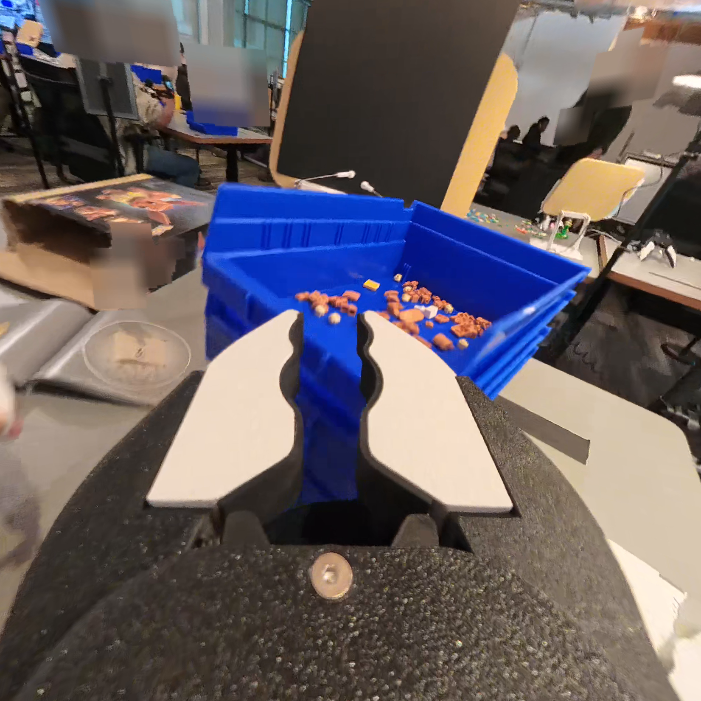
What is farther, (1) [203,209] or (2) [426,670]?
(1) [203,209]

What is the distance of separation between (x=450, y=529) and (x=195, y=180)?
3056mm

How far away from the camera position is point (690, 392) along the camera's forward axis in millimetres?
522

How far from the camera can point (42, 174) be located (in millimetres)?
2214

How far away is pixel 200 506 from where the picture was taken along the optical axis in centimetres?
6.2

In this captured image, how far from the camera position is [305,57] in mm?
503

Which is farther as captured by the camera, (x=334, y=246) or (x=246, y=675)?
(x=334, y=246)

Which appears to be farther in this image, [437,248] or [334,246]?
[437,248]

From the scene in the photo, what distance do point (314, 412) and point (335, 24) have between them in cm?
58.4

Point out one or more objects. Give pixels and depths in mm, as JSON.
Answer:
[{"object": "blue bin", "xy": [497, 256], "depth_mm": 392}]

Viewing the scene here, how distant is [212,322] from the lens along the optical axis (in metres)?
0.28

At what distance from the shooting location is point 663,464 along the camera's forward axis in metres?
0.45

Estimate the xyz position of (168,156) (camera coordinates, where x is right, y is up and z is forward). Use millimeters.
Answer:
(-1285, 1361, 2262)

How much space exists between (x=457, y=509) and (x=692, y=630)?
1.298ft

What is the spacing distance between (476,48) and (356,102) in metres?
0.17

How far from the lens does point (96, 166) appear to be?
78.70 inches

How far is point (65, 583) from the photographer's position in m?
0.05

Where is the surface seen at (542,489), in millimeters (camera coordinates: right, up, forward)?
(37, -27, 70)
